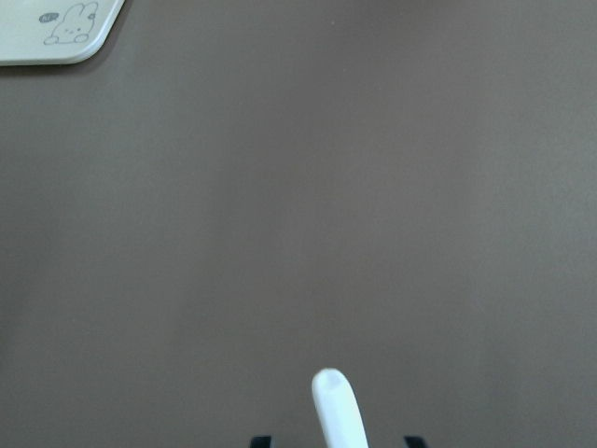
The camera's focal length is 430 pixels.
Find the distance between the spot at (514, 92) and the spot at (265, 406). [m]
Roughly 0.277 m
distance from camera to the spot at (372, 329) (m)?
Roughly 0.264 m
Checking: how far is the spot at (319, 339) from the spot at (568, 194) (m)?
Roughly 0.182 m
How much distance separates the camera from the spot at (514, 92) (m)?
Roughly 0.315 m
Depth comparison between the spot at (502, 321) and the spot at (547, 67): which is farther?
The spot at (547, 67)
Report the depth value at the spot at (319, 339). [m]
Roughly 0.269 m
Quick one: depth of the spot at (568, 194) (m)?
Roughly 0.273 m
